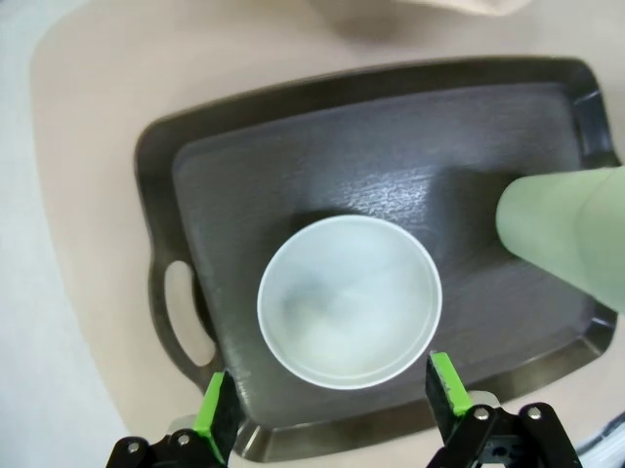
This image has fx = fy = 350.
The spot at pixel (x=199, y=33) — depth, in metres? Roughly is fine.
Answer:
about 0.24 m
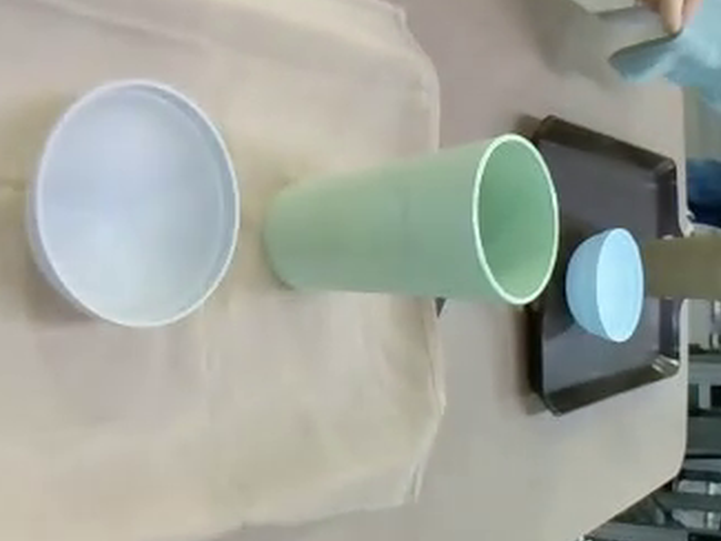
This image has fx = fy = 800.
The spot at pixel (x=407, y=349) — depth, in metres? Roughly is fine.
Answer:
about 0.60 m
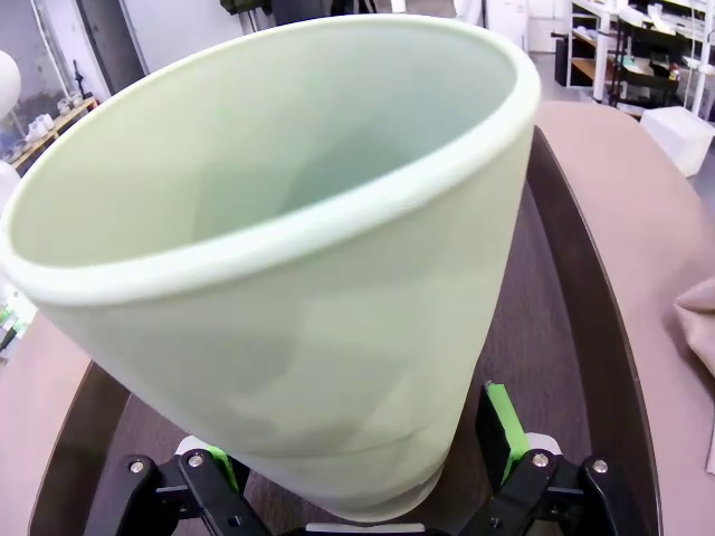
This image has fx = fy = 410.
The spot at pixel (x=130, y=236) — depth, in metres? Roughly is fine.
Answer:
about 0.09 m
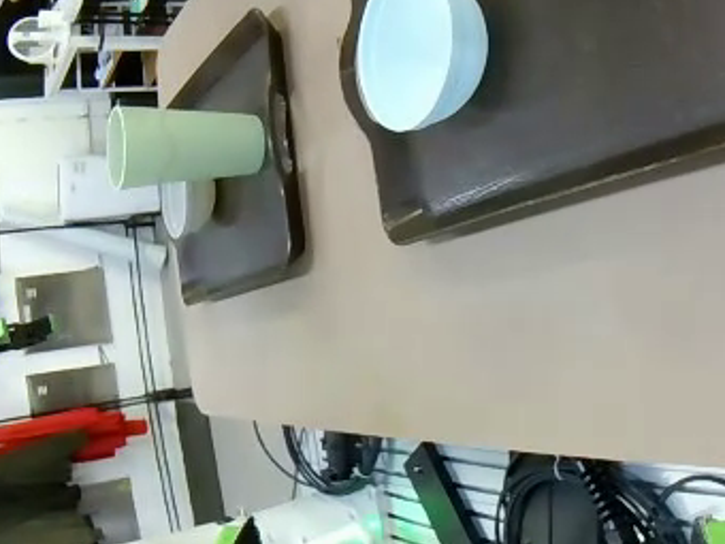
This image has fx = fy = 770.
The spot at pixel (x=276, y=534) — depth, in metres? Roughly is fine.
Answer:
about 0.98 m
